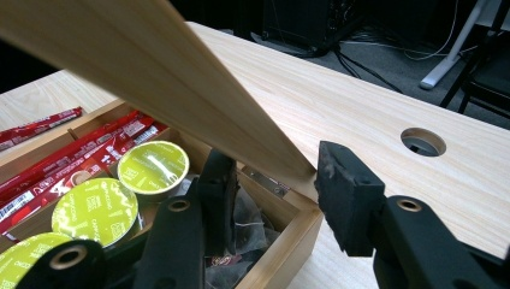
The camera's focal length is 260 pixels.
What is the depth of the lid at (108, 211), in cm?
18.0
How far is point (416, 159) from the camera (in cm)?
29.9
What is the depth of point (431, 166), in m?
0.291
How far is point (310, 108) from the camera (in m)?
0.368
